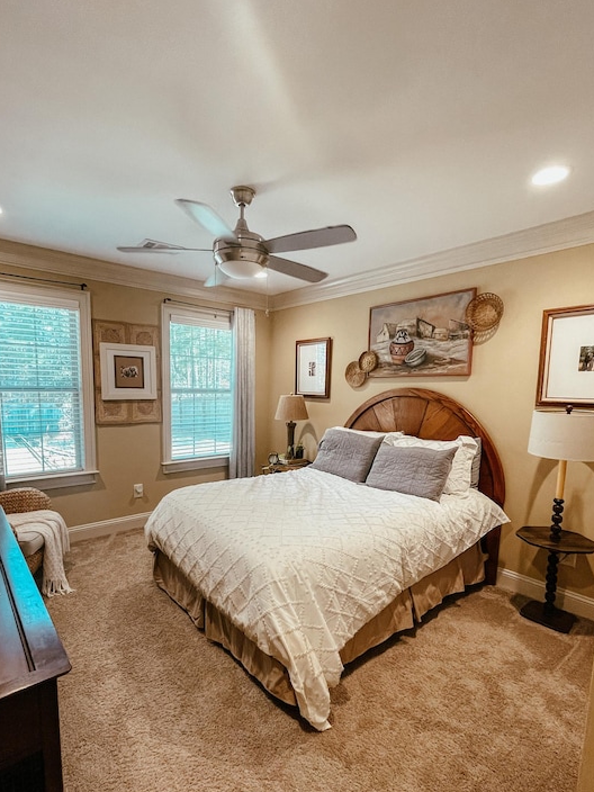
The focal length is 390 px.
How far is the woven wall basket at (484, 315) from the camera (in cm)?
303.7
